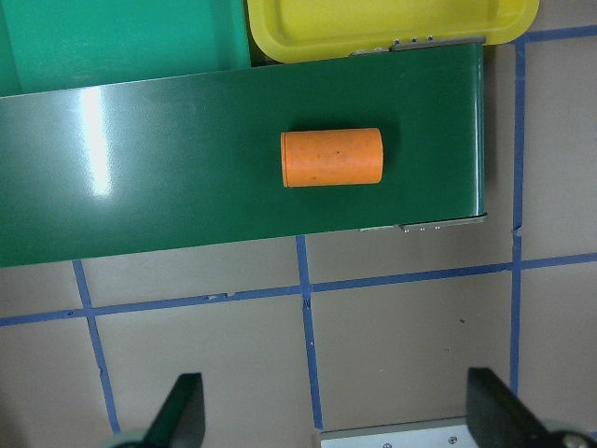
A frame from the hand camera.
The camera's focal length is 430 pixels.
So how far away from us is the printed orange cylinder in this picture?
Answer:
34.6 cm.
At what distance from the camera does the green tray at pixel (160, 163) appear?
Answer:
The camera is 38.1 cm from the green tray at pixel (160, 163).
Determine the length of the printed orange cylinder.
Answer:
around 8.0 cm
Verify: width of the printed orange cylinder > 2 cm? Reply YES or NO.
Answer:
YES
